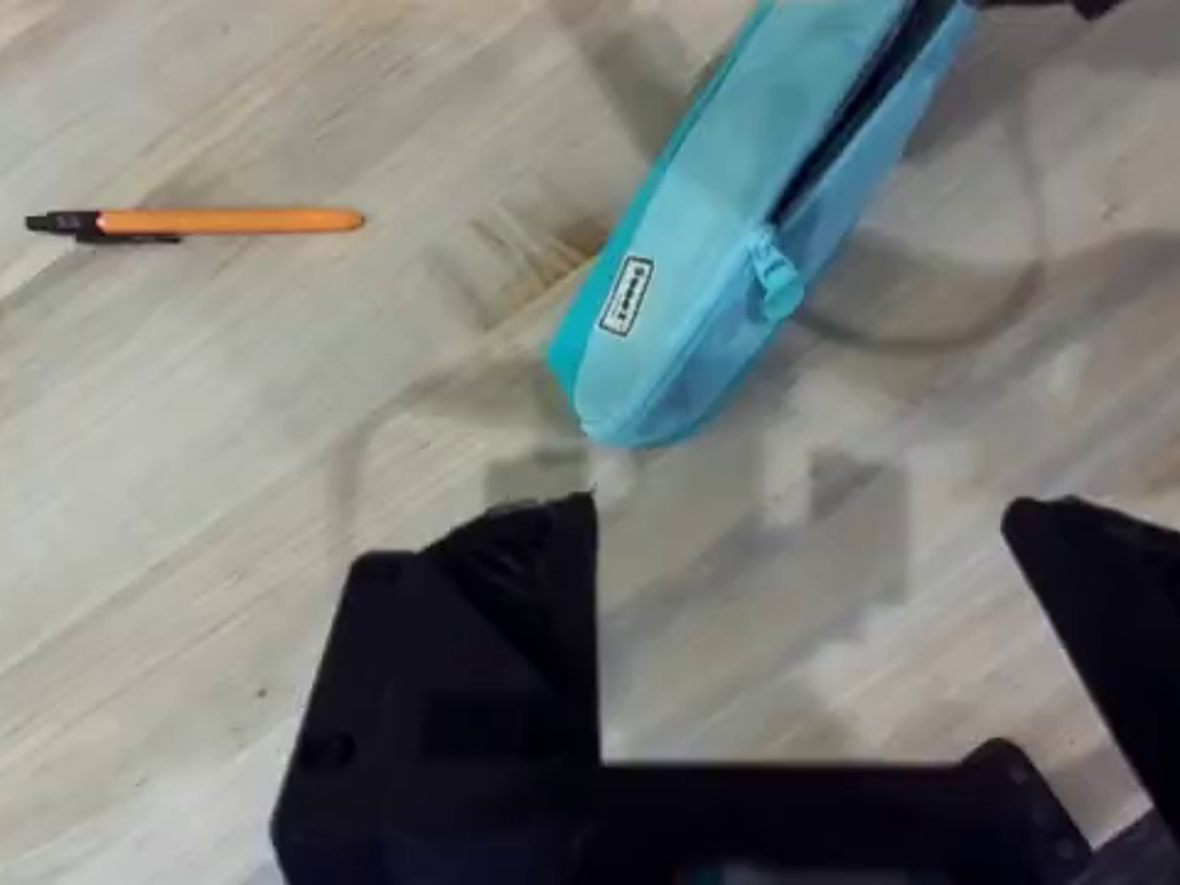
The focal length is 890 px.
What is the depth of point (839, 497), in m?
0.411
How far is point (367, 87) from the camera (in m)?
0.403
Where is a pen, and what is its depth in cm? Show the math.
Position in the image: (102, 224)
Edge pixels: (28, 226), (357, 226)
Apparent size = 357 - 28 = 329 px
Actual size ≈ 14.5 cm
Distance = focal length * actual size / apparent size = 890 * 14.5 / 329 = 39.2 cm
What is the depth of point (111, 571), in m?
0.403
